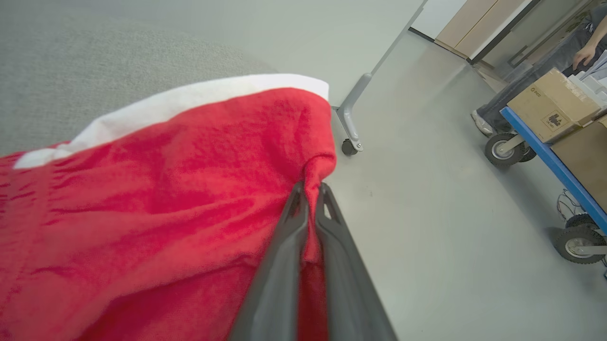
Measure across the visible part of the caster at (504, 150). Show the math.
Actual span ≈ 19.0 cm
Endpoints: (491, 137), (516, 162)
Apparent span = √((516 − 491)² + (162 − 137)²) = 35 px
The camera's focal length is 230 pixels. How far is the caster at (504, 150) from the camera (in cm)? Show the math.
Distance = focal length × actual span ÷ apparent span = 230 × 19.0 ÷ 35 = 124.9 cm
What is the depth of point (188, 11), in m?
0.48
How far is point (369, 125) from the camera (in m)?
1.05
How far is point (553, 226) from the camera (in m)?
1.24
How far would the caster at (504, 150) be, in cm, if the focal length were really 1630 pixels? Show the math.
Distance = focal length × actual span ÷ apparent span = 1630 × 19.0 ÷ 35 = 884.9 cm
